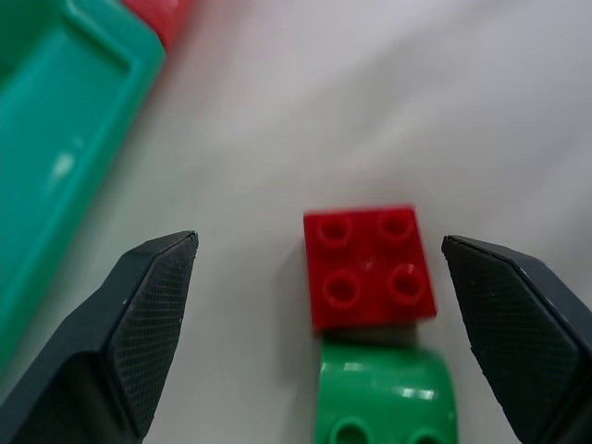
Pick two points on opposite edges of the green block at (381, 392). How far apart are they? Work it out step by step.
Physical size ≈ 3.3 cm
Edge pixels: (318, 392), (453, 392)
Apparent size = 453 - 318 = 135 px
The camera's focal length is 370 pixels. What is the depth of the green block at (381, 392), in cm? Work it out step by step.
Distance from the camera = focal length · physical size / apparent size = 370 · 3.3 / 135 = 9.0 cm
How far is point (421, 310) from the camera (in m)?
0.095
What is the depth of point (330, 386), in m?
0.089
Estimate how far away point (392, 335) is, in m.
0.104
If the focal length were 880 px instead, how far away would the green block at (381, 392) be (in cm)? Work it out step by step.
Distance from the camera = focal length · physical size / apparent size = 880 · 3.3 / 135 = 21.5 cm
